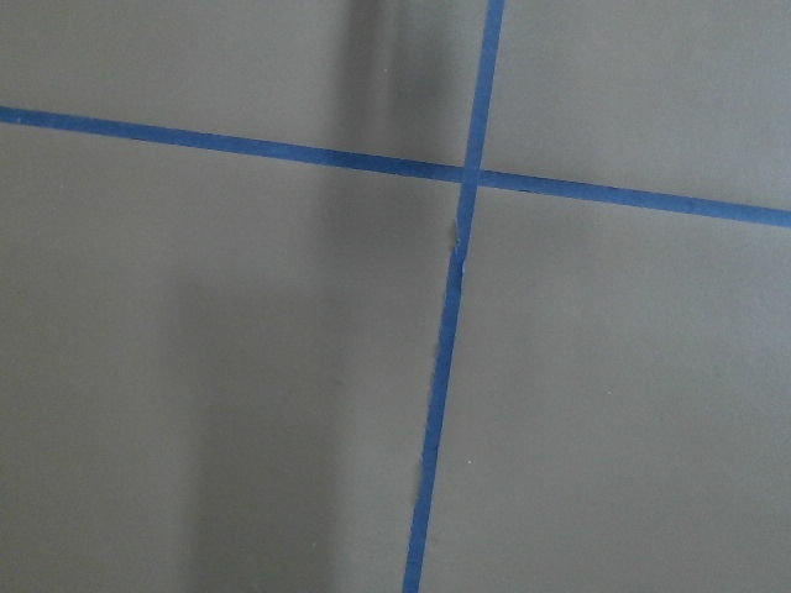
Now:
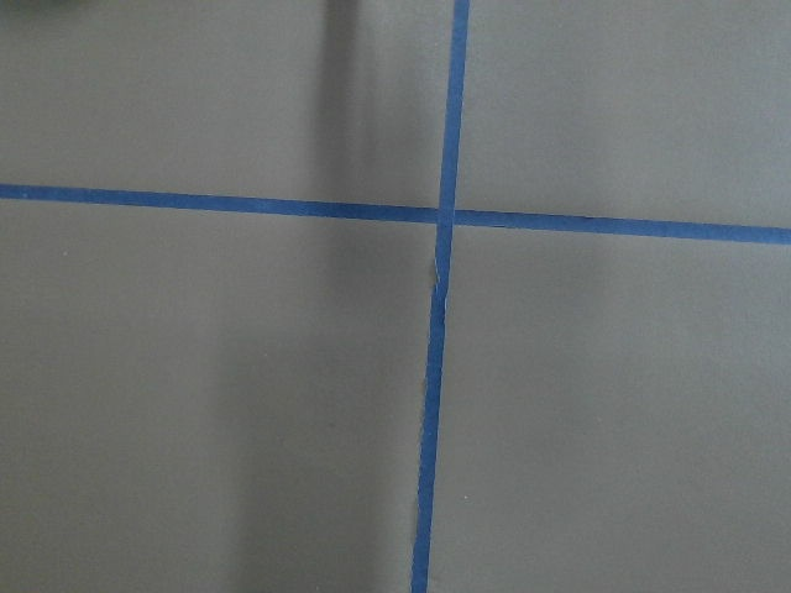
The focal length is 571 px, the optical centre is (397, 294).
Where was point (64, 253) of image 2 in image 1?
[61, 186]
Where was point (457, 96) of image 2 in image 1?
[491, 50]
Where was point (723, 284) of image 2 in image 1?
[742, 266]
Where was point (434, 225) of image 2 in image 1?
[458, 184]
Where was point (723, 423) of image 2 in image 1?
[728, 402]
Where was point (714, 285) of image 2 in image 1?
[734, 267]
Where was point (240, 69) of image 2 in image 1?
[261, 0]
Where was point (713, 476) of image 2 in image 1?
[713, 453]
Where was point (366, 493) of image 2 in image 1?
[370, 452]
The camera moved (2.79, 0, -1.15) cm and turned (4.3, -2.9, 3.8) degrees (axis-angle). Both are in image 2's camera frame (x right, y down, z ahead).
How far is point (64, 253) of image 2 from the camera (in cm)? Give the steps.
Match in image 1: (61, 186)
Lens distortion: small
Corrected for the turn = (61, 186) rotated by (-4.3, 2.9, -3.8) degrees = (97, 253)
Parallax in x = 97 - 64 = 33 px
Pixels from centre = 97 - 397 = -300 px
Depth = (focal length · move right - pixels from centre · move ahead) / parallax = (571 · 2.79 - (-300) · (-1.15)) / 33 = (1593.09 - 345) / 33 = 1248.09 / 33 = 37.8 cm
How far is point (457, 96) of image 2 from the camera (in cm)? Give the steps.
Match in image 1: (491, 50)
Lens distortion: small
Corrected for the turn = (491, 50) rotated by (-4.3, 2.9, -3.8) degrees = (503, 91)
Parallax in x = 503 - 457 = 46 px
Pixels from centre = 503 - 397 = 106 px
Depth = (focal length · move right - pixels from centre · move ahead) / parallax = (571 · 2.79 - 106 · (-1.15)) / 46 = (1593.09 - (-121.9)) / 46 = 1714.99 / 46 = 37.3 cm
